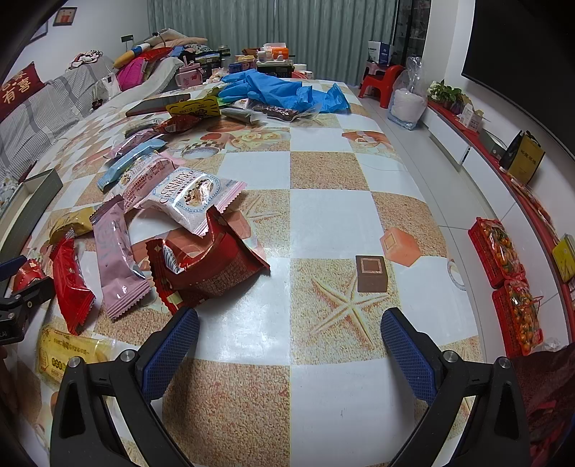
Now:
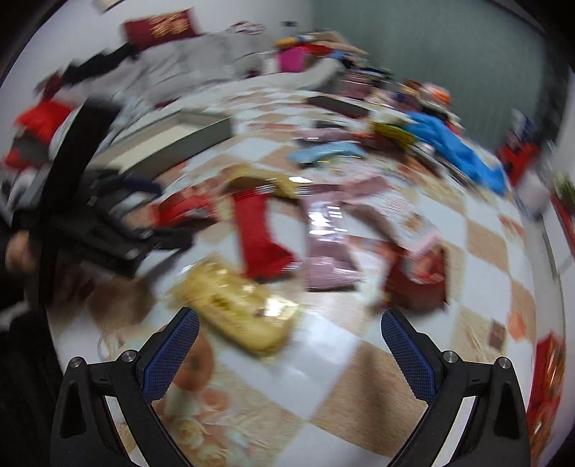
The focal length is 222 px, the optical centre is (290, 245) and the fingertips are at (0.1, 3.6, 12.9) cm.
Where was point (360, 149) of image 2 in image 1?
[160, 141]
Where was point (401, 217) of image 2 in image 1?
[182, 194]
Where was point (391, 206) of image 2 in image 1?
[173, 187]
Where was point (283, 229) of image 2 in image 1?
[87, 267]
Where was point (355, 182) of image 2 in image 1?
[135, 182]
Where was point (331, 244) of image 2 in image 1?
[113, 265]
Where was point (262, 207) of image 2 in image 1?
[72, 254]
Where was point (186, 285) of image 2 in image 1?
[40, 357]
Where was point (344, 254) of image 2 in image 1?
[126, 269]
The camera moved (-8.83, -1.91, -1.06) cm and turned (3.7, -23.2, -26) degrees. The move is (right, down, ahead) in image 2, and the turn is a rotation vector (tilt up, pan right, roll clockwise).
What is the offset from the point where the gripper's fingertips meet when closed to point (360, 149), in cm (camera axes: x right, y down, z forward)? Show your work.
Same point in image 1: (160, 141)
Lens distortion: too large to triangulate
Estimated depth ≈ 26.6 cm
Right of the camera ≈ 9.4 cm
Down from the camera ≈ -12.8 cm
From the fingertips = (right, down, depth) − fingertips = (9.4, -12.8, 26.6) − (0.1, 3.6, 12.9) = (9.3, -16.4, 13.7) cm
Between the fingers? no
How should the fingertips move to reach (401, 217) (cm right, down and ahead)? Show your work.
Same point in image 1: (182, 194)
Lens distortion: too large to triangulate
Estimated depth ≈ 16.8 cm
Right of the camera ≈ 9.3 cm
Down from the camera ≈ -2.4 cm
From the fingertips = (right, down, depth) − fingertips = (9.3, -2.4, 16.8) − (0.1, 3.6, 12.9) = (9.2, -6.0, 3.9) cm
Between the fingers? no
